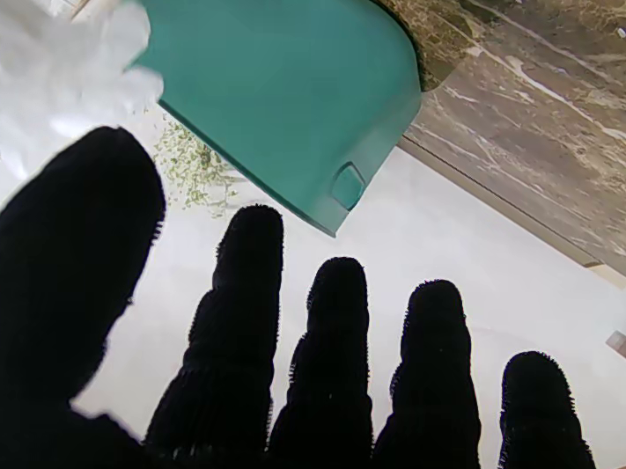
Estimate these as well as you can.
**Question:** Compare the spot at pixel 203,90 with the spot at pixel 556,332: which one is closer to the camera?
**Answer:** The spot at pixel 203,90 is closer to the camera.

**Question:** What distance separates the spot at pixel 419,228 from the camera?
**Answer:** Somewhere near 25.7 inches.

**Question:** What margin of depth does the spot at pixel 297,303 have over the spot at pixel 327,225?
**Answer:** It's 11.9 inches deeper.

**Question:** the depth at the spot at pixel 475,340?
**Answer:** It's about 23.6 inches away.

